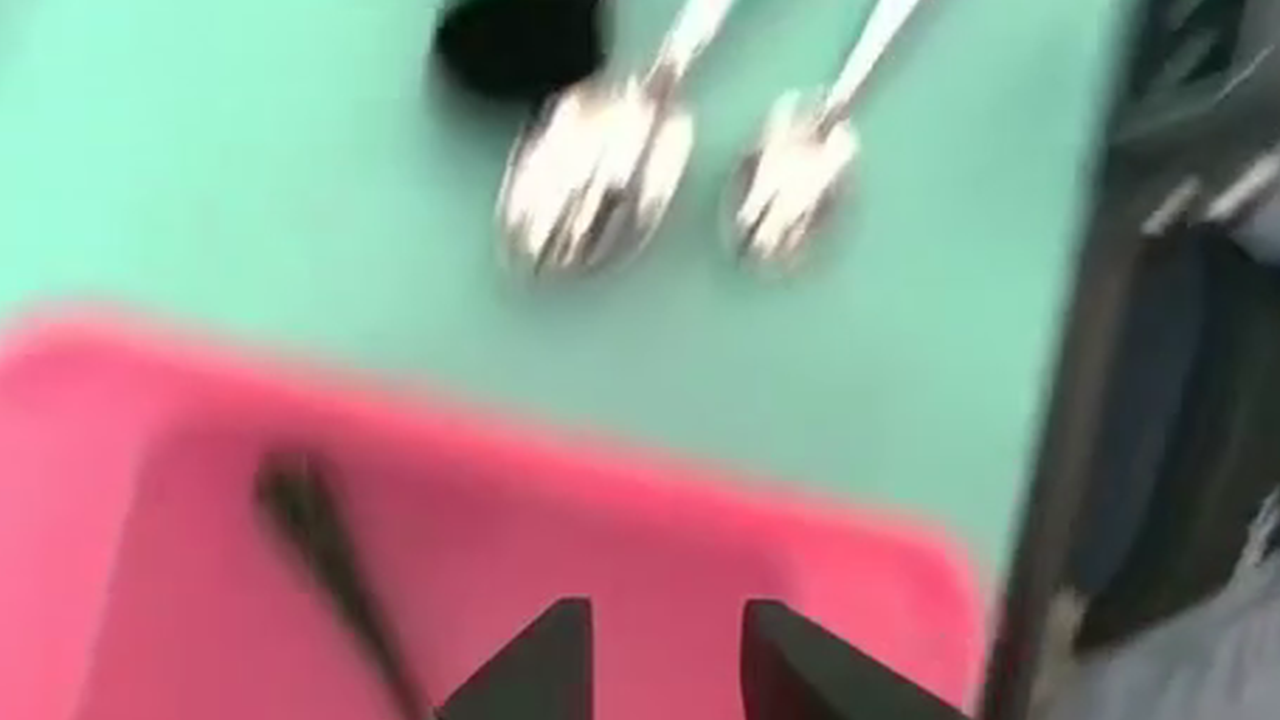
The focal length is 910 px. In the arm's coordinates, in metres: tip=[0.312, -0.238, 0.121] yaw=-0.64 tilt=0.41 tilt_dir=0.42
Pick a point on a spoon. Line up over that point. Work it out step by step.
Spoon: pixel (789, 184)
Spot straight below the gripper: (526, 556)
Gap right in the image ≈ 0.067 m
Gap up in the image ≈ 0.096 m
Image right, in the arm's axes = (cos(yaw), sin(yaw)) = (cos(-0.64), sin(-0.64)) = (0.802, -0.597)
Image up, in the arm's axes = (-sin(yaw), cos(yaw)) = (0.597, 0.802)
Move = gap right × image right + gap up × image up = 0.067 × (0.802, -0.597) + 0.096 × (0.597, 0.802) = (0.111, 0.037) m
New position = tip + move = (0.312, -0.238) + (0.111, 0.037) = (0.423, -0.201) m
Distance to move = √(0.111² + 0.037²) = 0.117 m
Already lined up (within 0.02 m)? 0.117 ≥ 0.02, so no
